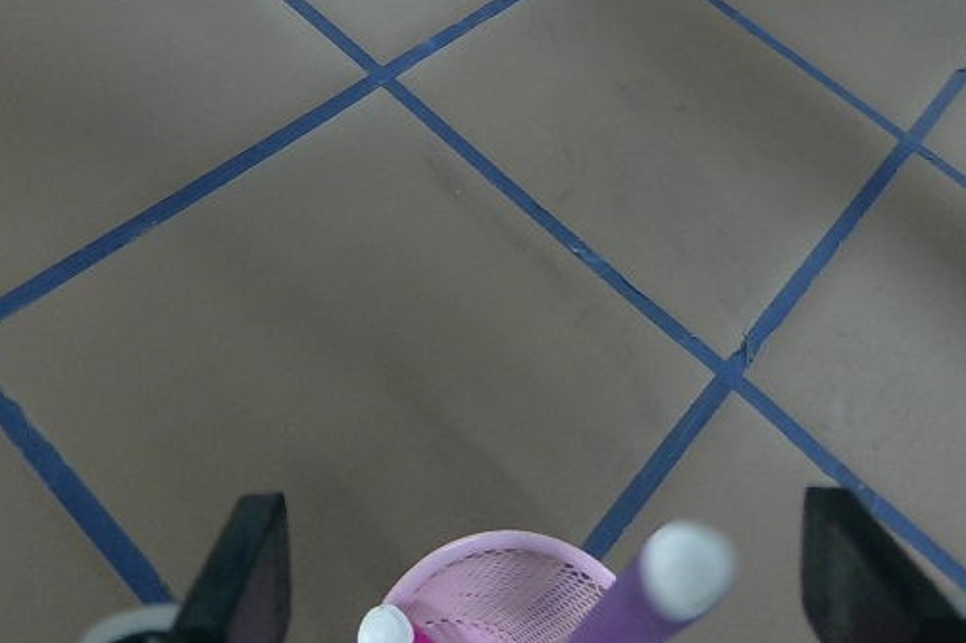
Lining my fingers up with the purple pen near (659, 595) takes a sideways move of 27 mm right.
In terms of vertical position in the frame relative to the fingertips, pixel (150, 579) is further down.
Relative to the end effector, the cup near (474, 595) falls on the left.
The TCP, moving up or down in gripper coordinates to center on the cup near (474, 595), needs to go 78 mm down.
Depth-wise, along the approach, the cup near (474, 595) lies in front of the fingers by 105 mm.
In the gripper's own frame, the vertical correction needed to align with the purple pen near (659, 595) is 29 mm down.
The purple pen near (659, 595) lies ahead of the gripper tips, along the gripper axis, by 23 mm.
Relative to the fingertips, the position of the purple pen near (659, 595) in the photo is lower.
